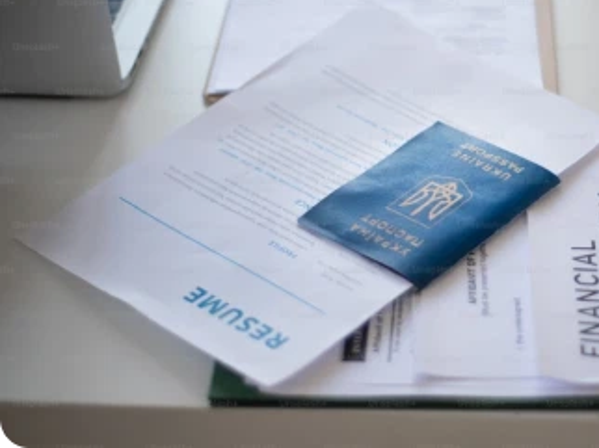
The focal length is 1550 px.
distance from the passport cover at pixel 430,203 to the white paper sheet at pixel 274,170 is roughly 9.9cm
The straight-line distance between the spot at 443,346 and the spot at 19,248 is 25.2cm.
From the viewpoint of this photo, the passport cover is 88.3cm away.
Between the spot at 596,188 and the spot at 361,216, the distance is 13.8cm.
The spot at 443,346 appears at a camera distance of 80.3cm.
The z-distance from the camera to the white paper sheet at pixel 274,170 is 91.2cm.
